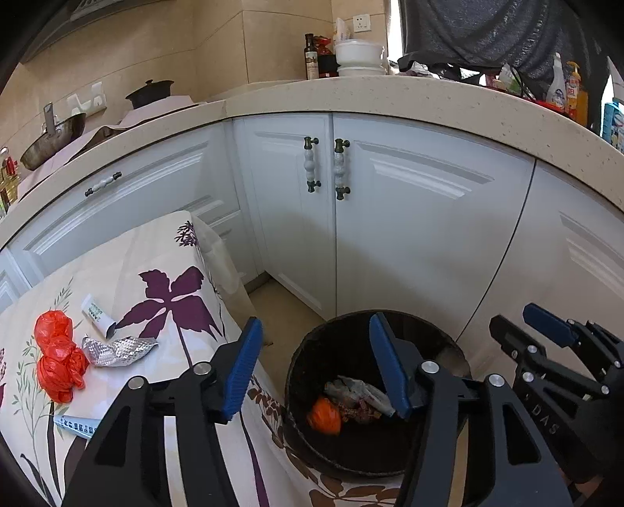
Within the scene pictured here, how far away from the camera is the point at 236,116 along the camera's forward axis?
561 mm

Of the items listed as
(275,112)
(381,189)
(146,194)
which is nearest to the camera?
(381,189)

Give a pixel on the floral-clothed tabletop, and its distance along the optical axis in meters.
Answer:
(128, 268), 0.243 meters

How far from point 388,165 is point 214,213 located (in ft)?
1.908

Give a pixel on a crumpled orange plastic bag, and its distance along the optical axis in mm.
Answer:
(323, 416), 337 mm

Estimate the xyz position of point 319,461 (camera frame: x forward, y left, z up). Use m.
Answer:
(0.217, -0.005, -0.243)

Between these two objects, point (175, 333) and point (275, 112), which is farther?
point (275, 112)

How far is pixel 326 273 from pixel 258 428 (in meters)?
0.526

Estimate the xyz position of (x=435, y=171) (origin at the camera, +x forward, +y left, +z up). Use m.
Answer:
(0.297, -0.174, 0.130)

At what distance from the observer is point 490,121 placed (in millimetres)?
179

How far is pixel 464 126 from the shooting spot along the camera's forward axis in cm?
20.7

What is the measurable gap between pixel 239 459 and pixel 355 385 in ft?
1.109

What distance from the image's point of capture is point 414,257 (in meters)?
0.406

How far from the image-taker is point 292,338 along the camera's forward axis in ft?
2.676

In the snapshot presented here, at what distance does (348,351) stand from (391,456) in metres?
0.206

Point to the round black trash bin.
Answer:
(312, 350)

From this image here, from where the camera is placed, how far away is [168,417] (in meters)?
0.112

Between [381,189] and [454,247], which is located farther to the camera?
[381,189]

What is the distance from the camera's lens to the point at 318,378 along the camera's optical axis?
1.235 ft

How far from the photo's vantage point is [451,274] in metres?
0.361
